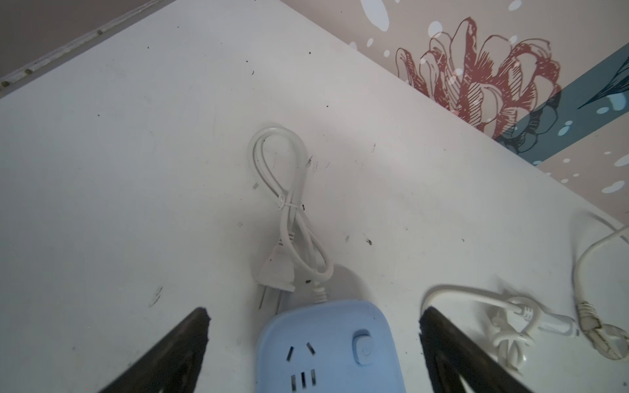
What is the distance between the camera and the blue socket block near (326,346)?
Approximately 14.5 cm.
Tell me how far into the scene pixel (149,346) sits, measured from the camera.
Approximately 14.3 cm.
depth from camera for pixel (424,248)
Approximately 23.5 cm.
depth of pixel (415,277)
Approximately 21.8 cm.
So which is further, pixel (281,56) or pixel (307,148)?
Pixel (281,56).
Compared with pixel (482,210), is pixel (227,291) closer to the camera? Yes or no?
Yes.
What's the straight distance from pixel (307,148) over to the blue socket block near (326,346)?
Approximately 17.0 cm.
